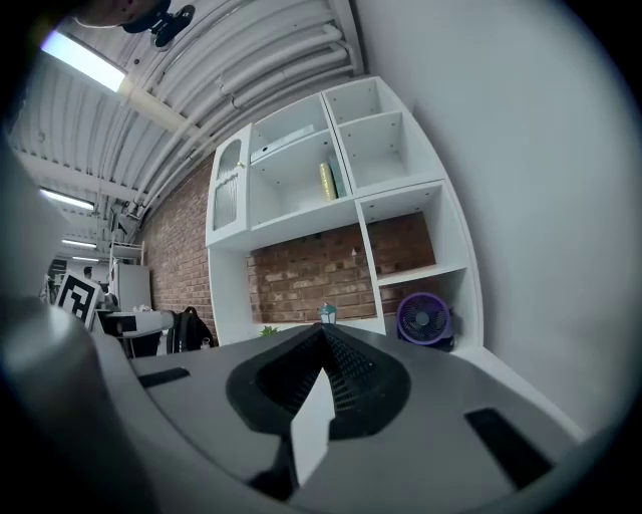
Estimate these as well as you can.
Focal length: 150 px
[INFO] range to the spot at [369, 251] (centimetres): 41.6
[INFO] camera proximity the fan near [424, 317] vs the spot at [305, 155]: fan near [424, 317]
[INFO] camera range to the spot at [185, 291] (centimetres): 119.6
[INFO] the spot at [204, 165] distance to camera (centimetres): 139.8
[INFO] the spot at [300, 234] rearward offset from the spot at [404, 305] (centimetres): 31.9
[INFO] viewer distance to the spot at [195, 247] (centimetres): 120.0
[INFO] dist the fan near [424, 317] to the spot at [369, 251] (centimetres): 25.2
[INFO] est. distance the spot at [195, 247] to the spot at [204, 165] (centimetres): 104.1
